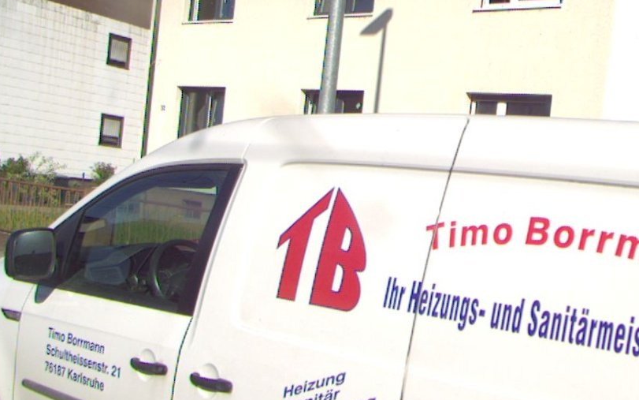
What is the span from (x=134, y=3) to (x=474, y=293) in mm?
29001

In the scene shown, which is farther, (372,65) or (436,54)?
(372,65)

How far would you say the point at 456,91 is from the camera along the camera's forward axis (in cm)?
1360

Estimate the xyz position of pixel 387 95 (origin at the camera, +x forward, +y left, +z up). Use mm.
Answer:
(14701, -1310, 1887)

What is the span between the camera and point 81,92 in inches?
1116

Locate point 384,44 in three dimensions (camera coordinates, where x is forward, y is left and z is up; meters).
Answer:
(14.82, -1.26, 2.82)

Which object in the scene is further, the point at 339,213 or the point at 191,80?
the point at 191,80

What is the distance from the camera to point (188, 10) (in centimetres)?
1900

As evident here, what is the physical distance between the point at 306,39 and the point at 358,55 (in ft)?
4.86

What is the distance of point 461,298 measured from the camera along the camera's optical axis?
6.80ft

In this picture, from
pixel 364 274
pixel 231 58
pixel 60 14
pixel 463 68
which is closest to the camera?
pixel 364 274

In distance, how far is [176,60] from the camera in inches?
748

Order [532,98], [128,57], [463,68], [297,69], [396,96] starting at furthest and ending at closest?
[128,57], [297,69], [396,96], [463,68], [532,98]

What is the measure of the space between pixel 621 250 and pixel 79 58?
28.1 meters

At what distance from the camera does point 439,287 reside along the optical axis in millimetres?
2137

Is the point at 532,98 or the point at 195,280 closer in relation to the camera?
the point at 195,280

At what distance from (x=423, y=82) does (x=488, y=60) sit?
140 centimetres

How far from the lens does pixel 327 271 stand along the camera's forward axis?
7.87 feet

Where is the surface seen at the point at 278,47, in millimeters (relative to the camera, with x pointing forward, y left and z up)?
(16756, 768, 3028)

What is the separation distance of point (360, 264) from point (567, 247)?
0.65m

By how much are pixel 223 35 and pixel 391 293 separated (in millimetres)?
16312

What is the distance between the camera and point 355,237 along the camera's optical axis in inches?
93.4

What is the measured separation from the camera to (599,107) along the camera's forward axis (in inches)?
462
